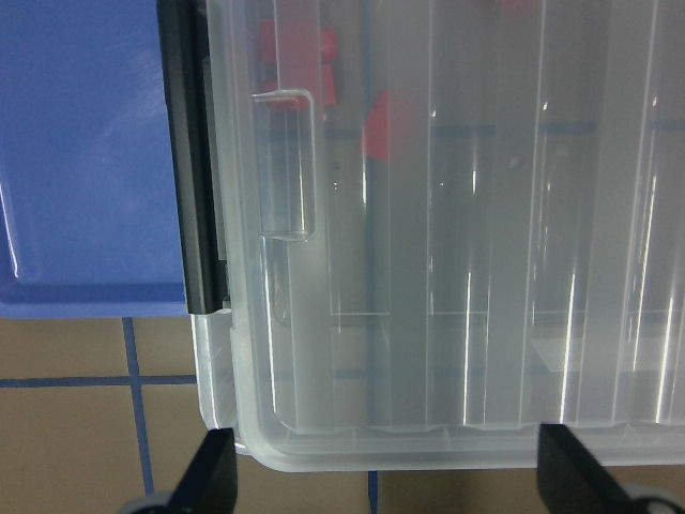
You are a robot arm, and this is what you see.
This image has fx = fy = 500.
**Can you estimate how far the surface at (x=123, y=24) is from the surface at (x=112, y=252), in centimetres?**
Approx. 20.1 centimetres.

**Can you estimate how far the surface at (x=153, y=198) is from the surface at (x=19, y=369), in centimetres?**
Approx. 23.0 centimetres.

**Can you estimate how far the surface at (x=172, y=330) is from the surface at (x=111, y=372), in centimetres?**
Approx. 7.9 centimetres.

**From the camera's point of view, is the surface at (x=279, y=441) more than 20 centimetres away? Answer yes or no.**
Yes.

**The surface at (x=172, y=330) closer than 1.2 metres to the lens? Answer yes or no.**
Yes.

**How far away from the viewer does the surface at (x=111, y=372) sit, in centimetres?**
Approx. 49.9 centimetres.

